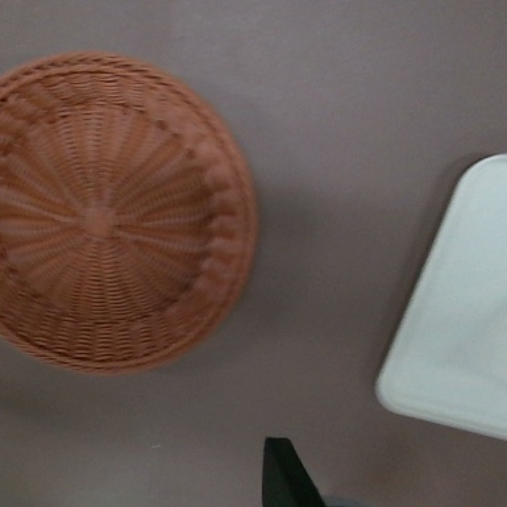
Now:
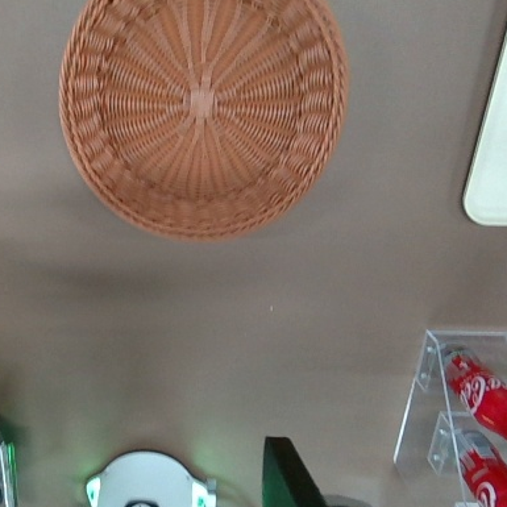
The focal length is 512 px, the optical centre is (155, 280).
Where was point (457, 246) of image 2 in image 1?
[367, 427]
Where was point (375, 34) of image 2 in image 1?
[302, 187]
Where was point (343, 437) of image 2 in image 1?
out of view
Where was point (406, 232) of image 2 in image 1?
[312, 400]
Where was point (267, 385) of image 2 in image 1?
out of view
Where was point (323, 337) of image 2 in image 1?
[208, 489]
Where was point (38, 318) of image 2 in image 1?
out of view
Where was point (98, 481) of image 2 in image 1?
out of view
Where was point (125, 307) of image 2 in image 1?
out of view
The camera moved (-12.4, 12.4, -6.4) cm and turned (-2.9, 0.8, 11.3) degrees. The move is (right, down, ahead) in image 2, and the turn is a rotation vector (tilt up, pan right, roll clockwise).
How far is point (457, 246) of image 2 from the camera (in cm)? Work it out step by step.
In image 1: (367, 427)
Lens distortion: small
Without the rotation = (367, 427) rotated by (2.9, -0.8, -11.3) degrees = (378, 356)
Parallax in y = 356 - 246 = 110 px
Pixels from centre = 356 - 280 = 76 px
Depth = (focal length * move down - pixels from centre * move ahead) / parallax = (512 * 12.4 - 76 * (-6.4)) / 110 = (6348.8 - (-486.4)) / 110 = 6835.2 / 110 = 62.1 cm
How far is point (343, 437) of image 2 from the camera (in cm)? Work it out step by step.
In image 1: out of view, so can't triangulate
Depth ≈ 74.0 cm
